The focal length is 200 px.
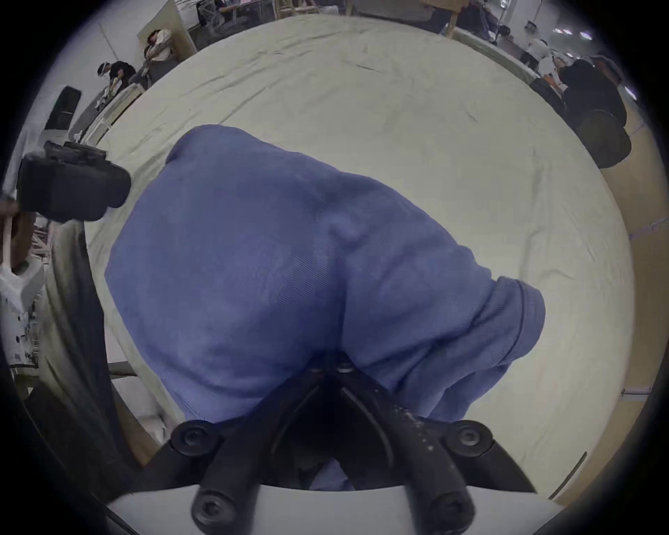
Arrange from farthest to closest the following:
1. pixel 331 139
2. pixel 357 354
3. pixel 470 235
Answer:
pixel 331 139, pixel 470 235, pixel 357 354

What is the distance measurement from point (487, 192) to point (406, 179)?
0.238 ft

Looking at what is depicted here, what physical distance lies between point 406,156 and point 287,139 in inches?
3.70

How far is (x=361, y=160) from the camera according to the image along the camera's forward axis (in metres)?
0.127

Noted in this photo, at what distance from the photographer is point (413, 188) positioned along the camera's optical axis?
12.0cm

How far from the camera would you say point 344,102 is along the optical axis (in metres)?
0.144

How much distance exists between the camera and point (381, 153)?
12.8 cm

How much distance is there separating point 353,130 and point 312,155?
4.3 centimetres

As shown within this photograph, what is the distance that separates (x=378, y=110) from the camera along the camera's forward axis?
0.140 meters

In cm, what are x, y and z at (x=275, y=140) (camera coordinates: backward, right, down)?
(-13.5, -4.9, -10.4)

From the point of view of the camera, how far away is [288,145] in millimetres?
132

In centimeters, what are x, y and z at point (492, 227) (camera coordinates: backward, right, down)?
(-11.3, 11.6, -3.0)

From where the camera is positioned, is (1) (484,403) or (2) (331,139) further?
(2) (331,139)

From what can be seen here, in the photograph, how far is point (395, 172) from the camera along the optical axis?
124mm

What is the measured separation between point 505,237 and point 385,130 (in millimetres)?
127

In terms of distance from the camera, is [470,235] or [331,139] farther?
[331,139]

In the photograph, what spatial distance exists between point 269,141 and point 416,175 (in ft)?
0.390

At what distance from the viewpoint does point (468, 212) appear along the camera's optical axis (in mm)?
116

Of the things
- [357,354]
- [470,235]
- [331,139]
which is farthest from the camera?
[331,139]

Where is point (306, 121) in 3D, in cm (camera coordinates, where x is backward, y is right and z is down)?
(-13.8, -2.4, -12.6)

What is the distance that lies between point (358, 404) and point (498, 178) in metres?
0.198

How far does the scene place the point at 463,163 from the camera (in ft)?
0.412
